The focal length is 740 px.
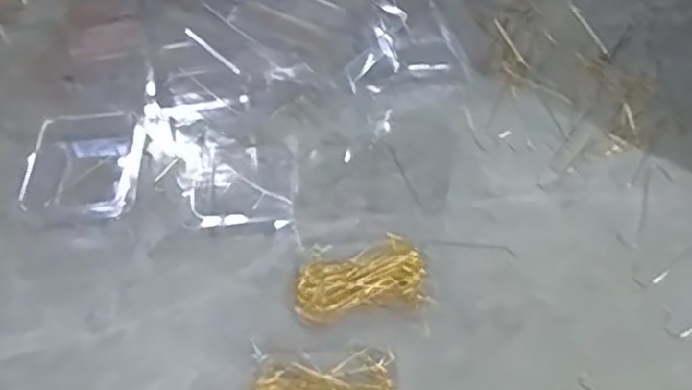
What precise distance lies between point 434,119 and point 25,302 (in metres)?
0.277

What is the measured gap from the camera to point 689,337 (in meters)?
0.385

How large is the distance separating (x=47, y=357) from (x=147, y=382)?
6.0 centimetres

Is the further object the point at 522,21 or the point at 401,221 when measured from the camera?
the point at 522,21

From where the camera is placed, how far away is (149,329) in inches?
15.96

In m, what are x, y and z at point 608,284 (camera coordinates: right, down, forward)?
(0.143, 0.049, 0.408)

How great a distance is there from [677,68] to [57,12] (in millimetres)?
469

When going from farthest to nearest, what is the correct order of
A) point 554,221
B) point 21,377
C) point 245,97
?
point 245,97
point 554,221
point 21,377

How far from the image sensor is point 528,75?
0.504m

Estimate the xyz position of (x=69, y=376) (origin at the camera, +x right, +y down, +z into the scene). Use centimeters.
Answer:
(-14.8, 9.7, 39.1)

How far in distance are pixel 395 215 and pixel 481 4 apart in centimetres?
20.6

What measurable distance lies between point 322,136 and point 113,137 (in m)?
0.142

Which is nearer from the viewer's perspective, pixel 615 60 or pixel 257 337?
pixel 257 337

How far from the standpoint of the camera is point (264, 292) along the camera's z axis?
0.410 meters

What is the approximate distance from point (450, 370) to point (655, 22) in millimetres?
313

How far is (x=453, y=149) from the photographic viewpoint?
47.0cm

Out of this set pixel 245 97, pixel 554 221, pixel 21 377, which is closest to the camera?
pixel 21 377

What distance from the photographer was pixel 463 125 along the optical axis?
48.1 centimetres

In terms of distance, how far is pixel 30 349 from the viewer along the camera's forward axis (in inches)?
15.90

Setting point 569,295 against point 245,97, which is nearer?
point 569,295

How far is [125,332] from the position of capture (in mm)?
403

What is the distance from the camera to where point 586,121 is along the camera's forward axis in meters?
0.476

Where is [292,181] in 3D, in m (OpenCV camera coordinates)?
(-0.034, -0.009, 0.459)
